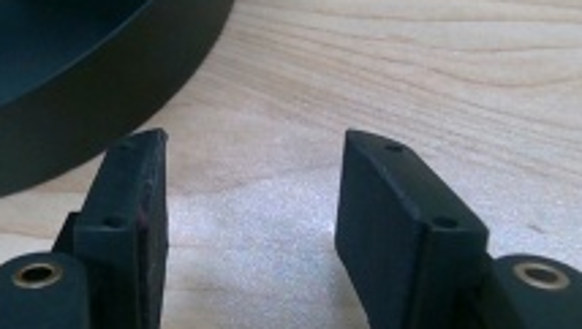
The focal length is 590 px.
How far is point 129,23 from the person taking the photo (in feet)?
0.359

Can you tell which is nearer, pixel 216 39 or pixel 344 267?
pixel 344 267

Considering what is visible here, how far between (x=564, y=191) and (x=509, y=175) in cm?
1.0

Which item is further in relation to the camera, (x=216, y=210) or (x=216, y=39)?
(x=216, y=39)

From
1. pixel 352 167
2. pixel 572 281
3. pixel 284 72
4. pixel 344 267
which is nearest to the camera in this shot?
pixel 572 281

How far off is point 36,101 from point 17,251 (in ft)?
0.116

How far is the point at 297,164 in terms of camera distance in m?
0.129

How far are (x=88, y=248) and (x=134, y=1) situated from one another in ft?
0.323

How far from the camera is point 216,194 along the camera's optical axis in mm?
126

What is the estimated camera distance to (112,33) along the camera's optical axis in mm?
108

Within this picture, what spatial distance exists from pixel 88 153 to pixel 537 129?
0.097 m

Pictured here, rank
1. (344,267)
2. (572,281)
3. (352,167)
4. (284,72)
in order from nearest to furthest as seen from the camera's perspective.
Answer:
1. (572,281)
2. (352,167)
3. (344,267)
4. (284,72)

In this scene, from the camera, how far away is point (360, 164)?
95 mm

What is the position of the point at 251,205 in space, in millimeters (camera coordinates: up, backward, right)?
(-9, -125, -9)

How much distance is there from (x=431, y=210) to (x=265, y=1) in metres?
0.091

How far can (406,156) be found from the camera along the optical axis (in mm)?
93

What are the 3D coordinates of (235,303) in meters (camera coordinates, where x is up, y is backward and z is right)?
(-0.027, -0.115, -0.011)

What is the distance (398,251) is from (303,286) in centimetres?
3.9

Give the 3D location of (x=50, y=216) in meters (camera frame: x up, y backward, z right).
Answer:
(-0.011, -0.124, -0.053)

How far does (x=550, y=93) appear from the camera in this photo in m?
0.136

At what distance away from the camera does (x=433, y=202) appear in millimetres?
80

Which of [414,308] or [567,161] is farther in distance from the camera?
[567,161]

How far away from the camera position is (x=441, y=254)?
0.075m
